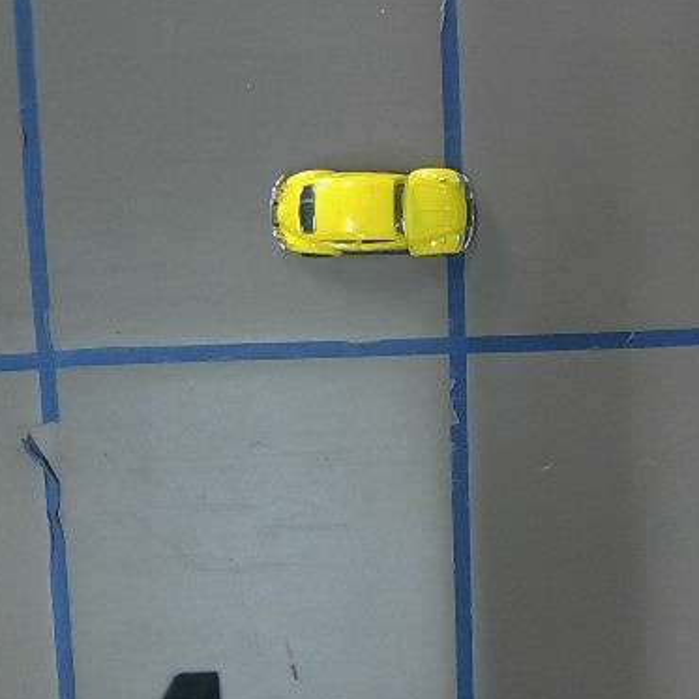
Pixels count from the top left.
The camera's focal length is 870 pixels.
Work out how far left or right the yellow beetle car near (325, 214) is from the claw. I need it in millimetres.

61 to the left

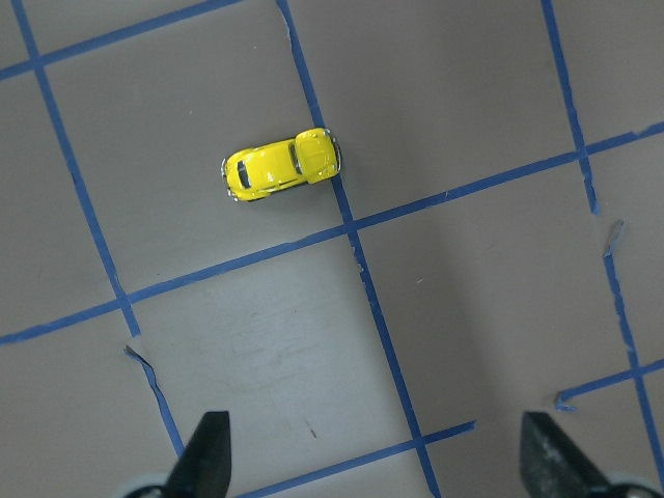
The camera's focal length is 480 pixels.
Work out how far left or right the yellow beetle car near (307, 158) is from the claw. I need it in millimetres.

40 to the left

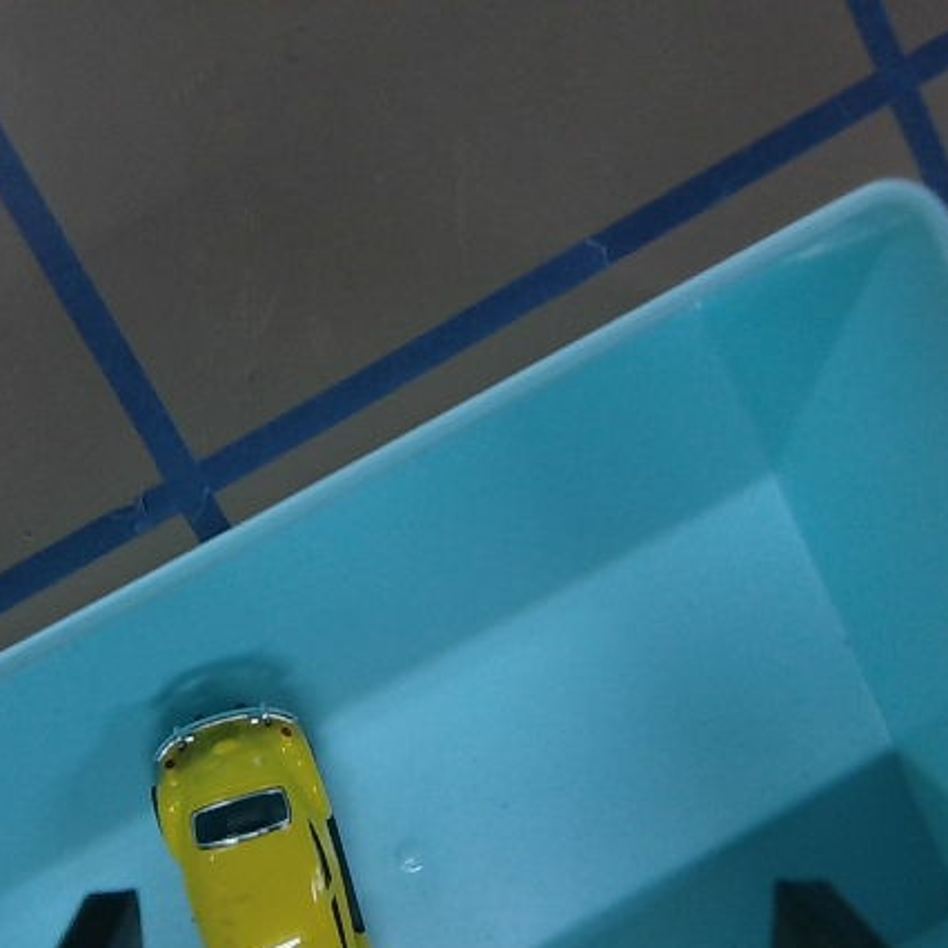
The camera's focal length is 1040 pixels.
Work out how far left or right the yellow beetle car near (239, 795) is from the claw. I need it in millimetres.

48 to the left

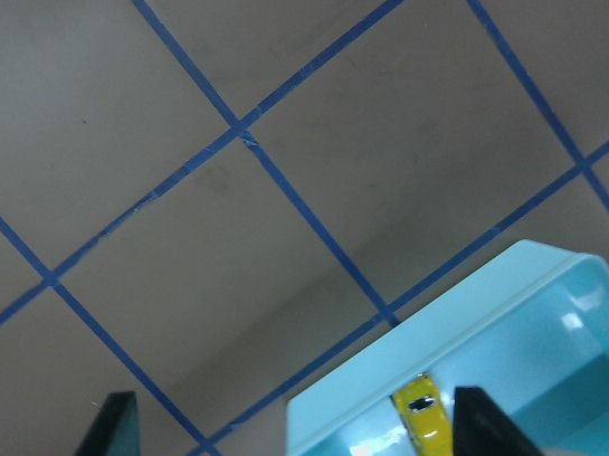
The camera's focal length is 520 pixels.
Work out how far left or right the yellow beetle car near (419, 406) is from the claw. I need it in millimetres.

150 to the right

